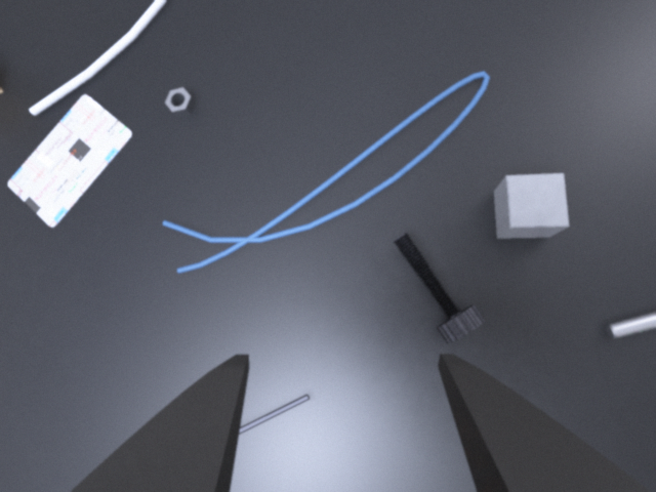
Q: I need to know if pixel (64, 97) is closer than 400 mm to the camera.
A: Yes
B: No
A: A
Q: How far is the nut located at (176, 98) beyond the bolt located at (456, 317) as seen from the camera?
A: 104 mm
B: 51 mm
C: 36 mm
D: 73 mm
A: D
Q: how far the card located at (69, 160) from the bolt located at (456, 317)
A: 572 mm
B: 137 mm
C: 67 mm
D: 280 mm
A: D
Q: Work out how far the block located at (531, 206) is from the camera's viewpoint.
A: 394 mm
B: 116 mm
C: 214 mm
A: C
